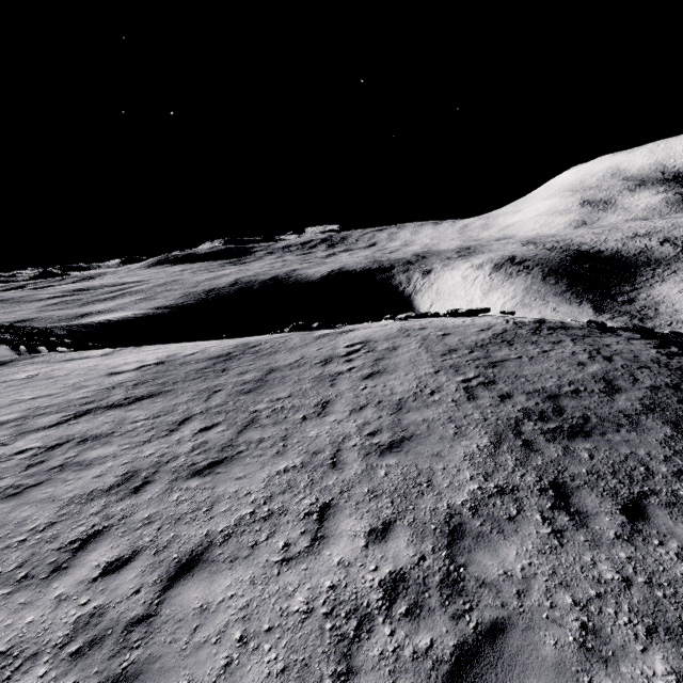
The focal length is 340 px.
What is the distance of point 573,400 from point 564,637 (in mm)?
6540

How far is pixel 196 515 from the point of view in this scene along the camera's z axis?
244 inches

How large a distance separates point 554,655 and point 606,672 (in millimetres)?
468

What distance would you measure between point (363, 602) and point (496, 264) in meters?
85.6

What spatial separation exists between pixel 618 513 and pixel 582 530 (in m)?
0.83

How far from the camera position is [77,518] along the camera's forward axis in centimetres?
650

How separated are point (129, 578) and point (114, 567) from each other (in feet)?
1.45

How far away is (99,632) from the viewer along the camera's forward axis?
441cm

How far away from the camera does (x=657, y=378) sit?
33.0ft

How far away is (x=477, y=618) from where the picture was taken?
4117mm

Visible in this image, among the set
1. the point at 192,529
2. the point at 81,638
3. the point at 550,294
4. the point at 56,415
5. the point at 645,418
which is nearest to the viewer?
the point at 81,638

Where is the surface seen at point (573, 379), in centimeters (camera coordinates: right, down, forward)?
(693, 113, 1020)

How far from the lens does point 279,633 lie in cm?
416

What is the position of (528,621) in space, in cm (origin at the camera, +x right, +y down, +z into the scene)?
(222, 332, 404)

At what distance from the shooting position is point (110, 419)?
10531 millimetres

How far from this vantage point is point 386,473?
6773 millimetres

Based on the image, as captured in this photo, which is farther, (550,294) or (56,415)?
(550,294)

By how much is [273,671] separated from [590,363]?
12.1m

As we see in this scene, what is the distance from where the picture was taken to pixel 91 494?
713 centimetres

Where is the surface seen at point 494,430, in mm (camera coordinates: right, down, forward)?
(3521, 2049, 7852)

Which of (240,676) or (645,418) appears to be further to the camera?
(645,418)

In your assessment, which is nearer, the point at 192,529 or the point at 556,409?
the point at 192,529

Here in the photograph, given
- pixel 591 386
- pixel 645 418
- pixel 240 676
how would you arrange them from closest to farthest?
pixel 240 676 < pixel 645 418 < pixel 591 386
